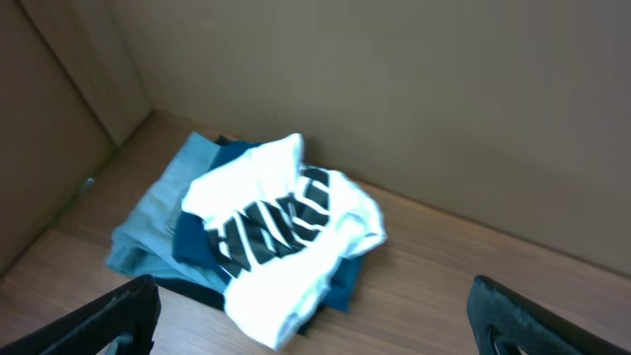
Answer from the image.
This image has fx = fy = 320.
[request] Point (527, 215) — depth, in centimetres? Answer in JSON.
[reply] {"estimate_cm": 49.9}
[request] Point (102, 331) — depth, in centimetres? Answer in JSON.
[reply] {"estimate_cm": 7.1}
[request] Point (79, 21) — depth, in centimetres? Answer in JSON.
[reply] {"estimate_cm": 45.8}
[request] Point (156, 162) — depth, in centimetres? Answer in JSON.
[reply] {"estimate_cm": 58.7}
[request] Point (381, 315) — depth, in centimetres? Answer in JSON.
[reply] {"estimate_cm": 47.1}
